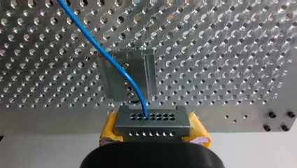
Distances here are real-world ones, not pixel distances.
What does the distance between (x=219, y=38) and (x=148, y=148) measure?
0.218m

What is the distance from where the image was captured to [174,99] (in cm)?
32.6

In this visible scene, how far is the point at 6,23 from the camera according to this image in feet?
0.842

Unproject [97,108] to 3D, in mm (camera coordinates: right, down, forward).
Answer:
(-84, 29, 336)

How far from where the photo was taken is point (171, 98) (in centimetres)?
32.4

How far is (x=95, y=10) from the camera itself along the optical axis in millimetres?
248

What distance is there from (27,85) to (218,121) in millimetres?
302

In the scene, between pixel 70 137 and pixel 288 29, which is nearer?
pixel 288 29

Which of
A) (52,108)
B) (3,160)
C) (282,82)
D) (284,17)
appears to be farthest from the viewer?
(3,160)

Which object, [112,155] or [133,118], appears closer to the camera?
[112,155]

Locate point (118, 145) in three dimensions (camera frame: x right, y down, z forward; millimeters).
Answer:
(-14, 24, 91)

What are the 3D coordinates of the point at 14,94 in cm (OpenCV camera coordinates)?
(-20.4, 0.6, 32.0)

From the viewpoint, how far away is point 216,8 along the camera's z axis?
24.6cm

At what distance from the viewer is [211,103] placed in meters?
0.331

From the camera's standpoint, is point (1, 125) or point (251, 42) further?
point (1, 125)

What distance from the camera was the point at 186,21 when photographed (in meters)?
0.255

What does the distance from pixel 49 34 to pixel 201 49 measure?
195 mm

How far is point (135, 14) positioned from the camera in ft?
0.821

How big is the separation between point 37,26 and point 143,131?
216mm

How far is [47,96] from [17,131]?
0.351ft

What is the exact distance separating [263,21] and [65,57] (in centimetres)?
25.5

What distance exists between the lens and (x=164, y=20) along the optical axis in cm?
25.4

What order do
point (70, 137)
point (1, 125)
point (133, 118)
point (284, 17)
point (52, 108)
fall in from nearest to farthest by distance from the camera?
point (133, 118)
point (284, 17)
point (52, 108)
point (1, 125)
point (70, 137)
